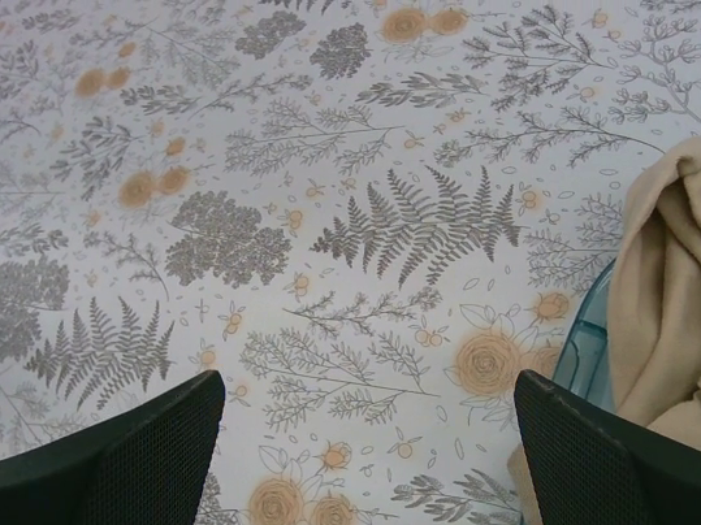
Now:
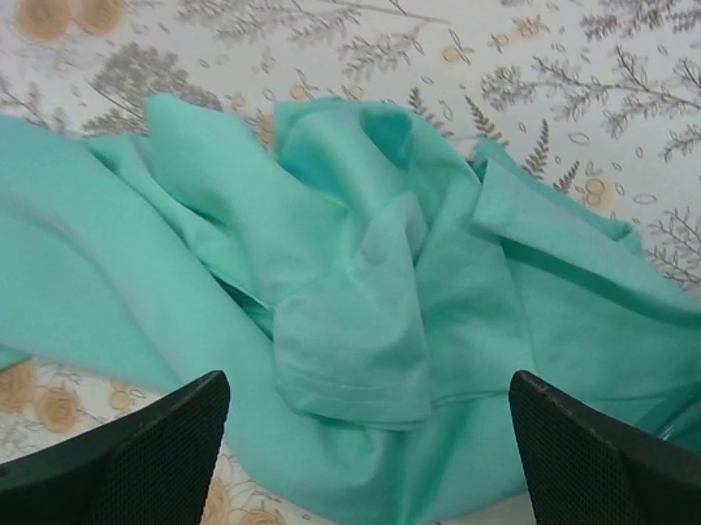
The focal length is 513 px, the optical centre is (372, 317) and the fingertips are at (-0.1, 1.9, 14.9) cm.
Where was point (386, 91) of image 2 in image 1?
[371, 176]
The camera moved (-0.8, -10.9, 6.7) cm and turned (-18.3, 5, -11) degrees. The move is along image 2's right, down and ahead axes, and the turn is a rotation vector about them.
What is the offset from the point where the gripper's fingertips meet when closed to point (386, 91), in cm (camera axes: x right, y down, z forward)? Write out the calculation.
Same point in image 1: (371, 176)
Lens distortion: small
With the camera's turn undone = (371, 176) rotated by (18.3, -5, 11) degrees = (371, -26)
Parallax in y = -26 - 91 = -117 px
Pixels from centre = -26 - 317 = -343 px
Depth = (focal length * move down - pixels from centre * move ahead) / parallax = (513 * (-10.9) - (-343) * 6.7) / (-117) = (-5591.7 - (-2298.1)) / (-117) = -3293.6 / (-117) = 28.2 cm
Right of the camera = (x - centre x) * depth / focal length = (386 - 372) * 28.2 / 513 = 0.8 cm
Down from the camera = (y - centre y) * depth / focal length = (91 - 317) * 28.2 / 513 = -12.4 cm
From the fingertips = (right, down, depth) - fingertips = (0.8, -12.4, 28.2) - (-0.1, 1.9, 14.9) = (0.9, -14.3, 13.3) cm
Between the fingers? no
